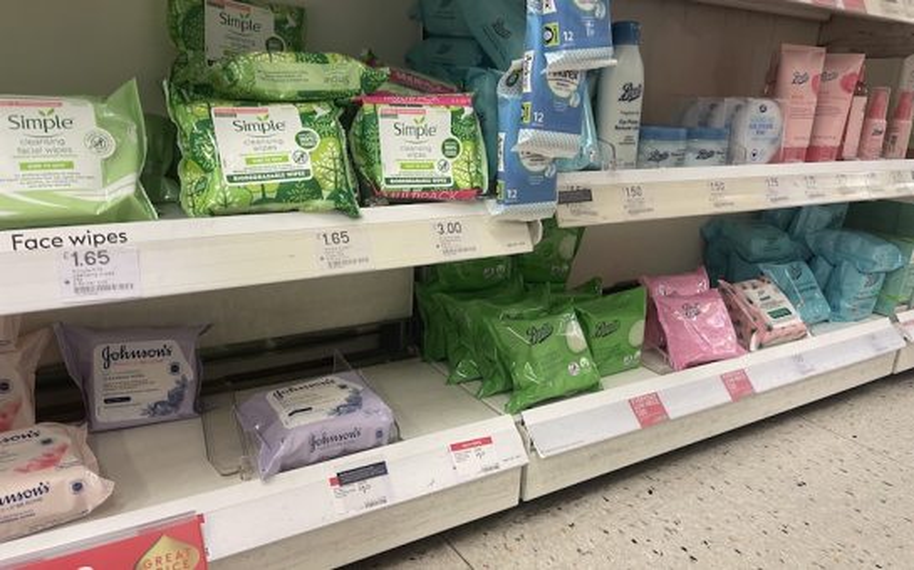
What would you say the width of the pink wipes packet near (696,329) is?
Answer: ~16.5 cm
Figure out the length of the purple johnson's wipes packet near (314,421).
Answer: ~18.9 cm
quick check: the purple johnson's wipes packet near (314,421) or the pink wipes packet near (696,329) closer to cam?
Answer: the purple johnson's wipes packet
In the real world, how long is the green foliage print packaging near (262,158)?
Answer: ~19.7 cm
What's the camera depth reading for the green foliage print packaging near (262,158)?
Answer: ~101.3 cm
